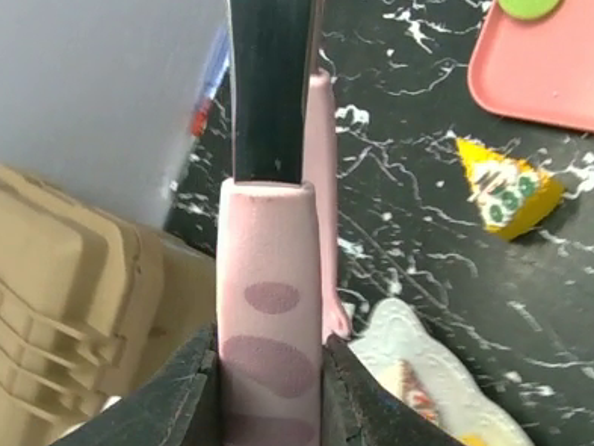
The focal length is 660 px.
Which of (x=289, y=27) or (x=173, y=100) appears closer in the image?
(x=289, y=27)

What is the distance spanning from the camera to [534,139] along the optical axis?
0.44 metres

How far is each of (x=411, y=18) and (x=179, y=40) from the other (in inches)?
9.67

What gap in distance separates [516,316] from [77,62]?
440 mm

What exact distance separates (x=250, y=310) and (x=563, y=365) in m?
0.34

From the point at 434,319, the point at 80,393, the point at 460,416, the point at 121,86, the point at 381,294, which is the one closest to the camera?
the point at 80,393

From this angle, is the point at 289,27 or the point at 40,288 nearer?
the point at 289,27

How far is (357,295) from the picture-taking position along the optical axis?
0.51 meters

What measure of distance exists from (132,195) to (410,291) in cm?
33.4

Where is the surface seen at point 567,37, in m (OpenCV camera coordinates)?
(0.178, -0.122, 0.440)

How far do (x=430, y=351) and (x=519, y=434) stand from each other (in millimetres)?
80

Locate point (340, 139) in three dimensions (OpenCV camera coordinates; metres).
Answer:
(0.036, -0.069, 0.553)

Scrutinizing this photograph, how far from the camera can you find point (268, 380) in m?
0.12

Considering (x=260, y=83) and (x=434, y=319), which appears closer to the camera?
(x=260, y=83)

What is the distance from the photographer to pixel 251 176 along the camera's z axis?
0.11m

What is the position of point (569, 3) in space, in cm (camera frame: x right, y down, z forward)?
(18.0, -14.5, 44.5)

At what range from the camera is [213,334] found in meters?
0.14

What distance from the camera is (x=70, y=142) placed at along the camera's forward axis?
0.62m

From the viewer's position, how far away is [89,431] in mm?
85

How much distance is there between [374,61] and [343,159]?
0.276 feet

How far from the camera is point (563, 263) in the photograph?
1.355ft

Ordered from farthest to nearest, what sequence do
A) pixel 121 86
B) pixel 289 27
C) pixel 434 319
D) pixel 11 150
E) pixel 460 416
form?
pixel 121 86 → pixel 11 150 → pixel 434 319 → pixel 460 416 → pixel 289 27

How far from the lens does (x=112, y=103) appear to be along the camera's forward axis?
638mm
